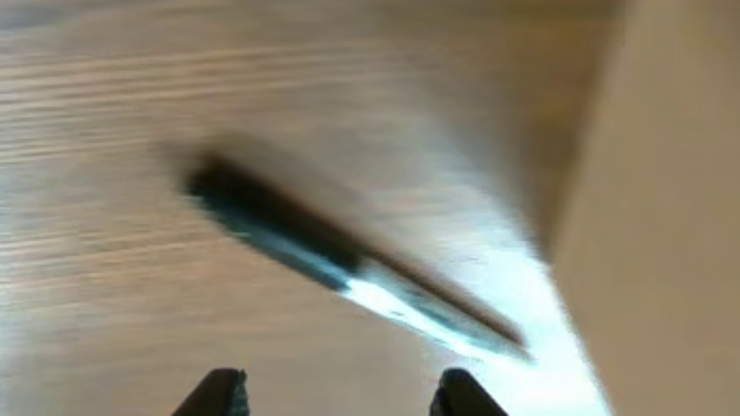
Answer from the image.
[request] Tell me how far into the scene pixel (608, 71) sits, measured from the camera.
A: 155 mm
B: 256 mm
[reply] A: 155 mm
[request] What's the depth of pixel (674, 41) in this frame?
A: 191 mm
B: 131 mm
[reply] B: 131 mm
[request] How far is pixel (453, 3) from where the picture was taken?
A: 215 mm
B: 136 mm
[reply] B: 136 mm
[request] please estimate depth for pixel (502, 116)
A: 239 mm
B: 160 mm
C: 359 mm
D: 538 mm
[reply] B: 160 mm
